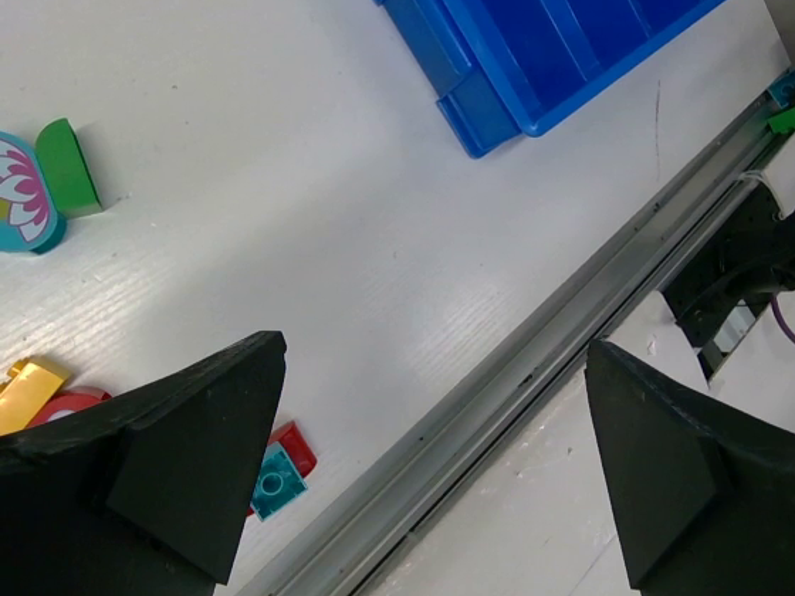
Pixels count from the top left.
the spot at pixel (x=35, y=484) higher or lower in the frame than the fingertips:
Lower
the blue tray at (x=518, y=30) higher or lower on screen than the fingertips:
Higher
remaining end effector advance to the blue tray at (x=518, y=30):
351 mm
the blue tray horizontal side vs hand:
Right
